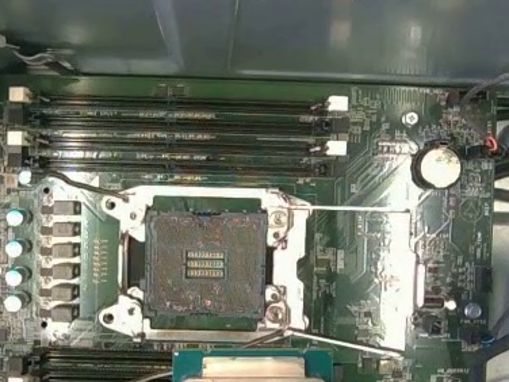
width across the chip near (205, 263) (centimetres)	5.9
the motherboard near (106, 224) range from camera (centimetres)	26.6
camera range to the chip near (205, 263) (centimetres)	26.4
